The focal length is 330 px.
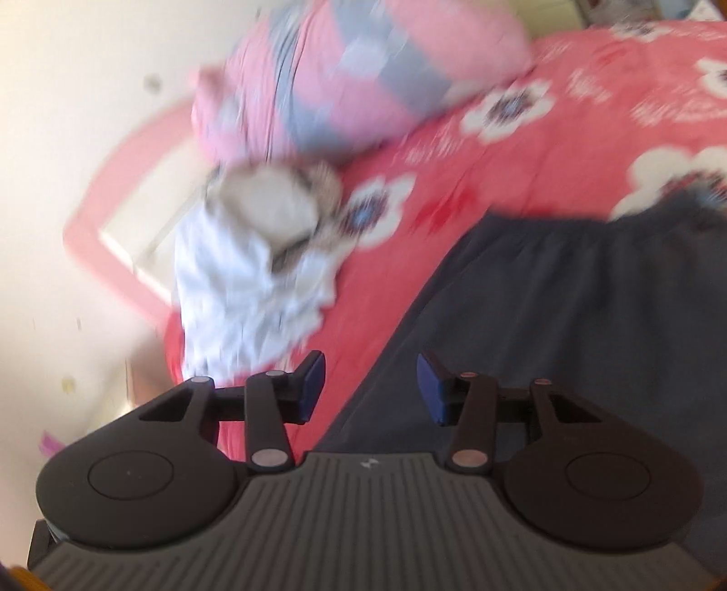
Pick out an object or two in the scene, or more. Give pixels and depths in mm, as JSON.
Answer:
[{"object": "white clothes", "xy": [245, 291], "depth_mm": 597}, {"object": "shorts", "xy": [567, 318], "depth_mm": 253}]

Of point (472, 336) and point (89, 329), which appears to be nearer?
point (472, 336)

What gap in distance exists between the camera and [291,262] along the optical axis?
63.3 centimetres

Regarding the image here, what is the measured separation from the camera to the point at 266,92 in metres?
0.749

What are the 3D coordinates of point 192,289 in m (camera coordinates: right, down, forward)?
(-0.351, 0.019, 0.614)

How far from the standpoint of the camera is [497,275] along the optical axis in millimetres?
342

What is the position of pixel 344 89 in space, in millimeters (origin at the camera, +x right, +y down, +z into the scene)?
(-57, -450, 714)

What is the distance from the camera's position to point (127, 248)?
91.3cm

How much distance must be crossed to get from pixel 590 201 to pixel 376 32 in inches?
23.86

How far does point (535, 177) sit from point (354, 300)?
1.084 feet

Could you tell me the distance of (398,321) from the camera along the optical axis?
422 millimetres

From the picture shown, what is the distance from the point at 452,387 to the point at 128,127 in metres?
1.354

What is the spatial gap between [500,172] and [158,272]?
1.042 metres

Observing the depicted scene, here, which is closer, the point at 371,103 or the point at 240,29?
the point at 371,103

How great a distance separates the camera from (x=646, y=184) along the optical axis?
0.978ft

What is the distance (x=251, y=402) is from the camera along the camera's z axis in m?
0.076

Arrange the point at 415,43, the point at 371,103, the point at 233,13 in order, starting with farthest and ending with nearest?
the point at 233,13 → the point at 371,103 → the point at 415,43

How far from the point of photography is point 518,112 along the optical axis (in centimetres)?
58.8
